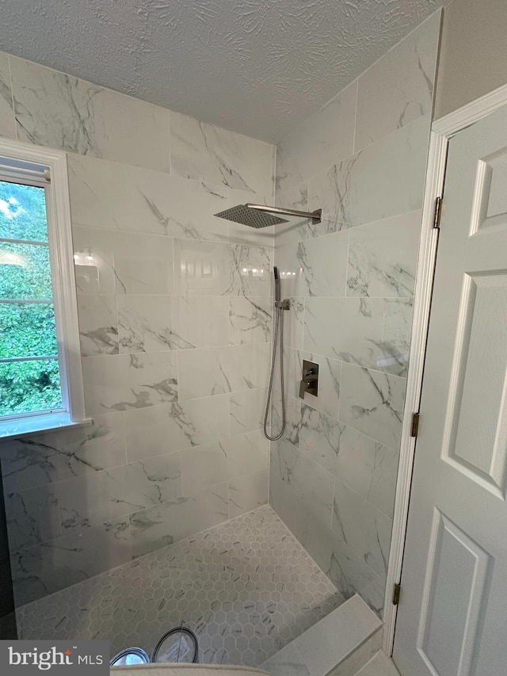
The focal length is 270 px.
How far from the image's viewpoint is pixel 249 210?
127 centimetres

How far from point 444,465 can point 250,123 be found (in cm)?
187

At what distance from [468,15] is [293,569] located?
8.23ft

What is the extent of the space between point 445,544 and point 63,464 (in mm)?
1707

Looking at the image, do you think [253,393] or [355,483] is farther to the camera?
[253,393]

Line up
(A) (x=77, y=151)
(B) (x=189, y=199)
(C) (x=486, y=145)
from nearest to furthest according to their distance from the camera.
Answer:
(C) (x=486, y=145) < (A) (x=77, y=151) < (B) (x=189, y=199)

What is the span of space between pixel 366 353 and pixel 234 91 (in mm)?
1364

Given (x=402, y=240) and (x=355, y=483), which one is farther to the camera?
(x=355, y=483)

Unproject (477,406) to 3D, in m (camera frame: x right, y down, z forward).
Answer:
(0.70, 0.21, 0.83)

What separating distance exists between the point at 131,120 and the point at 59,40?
34 centimetres

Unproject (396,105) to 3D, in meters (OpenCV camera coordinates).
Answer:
(0.56, -0.90, 1.03)

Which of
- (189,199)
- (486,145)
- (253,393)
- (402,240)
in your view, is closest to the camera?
(486,145)

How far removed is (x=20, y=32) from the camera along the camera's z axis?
0.98 m

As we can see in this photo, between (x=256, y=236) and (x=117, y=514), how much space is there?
1854 millimetres

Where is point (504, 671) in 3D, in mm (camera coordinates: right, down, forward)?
(734, 977, 776)

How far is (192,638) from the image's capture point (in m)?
1.23

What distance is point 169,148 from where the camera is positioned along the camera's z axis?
1.42m

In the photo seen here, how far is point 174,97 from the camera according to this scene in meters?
1.29

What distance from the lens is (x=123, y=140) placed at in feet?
4.32

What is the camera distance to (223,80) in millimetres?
1178

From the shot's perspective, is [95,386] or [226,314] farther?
[226,314]

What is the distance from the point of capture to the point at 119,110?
1.29 meters

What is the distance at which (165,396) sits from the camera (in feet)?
5.10
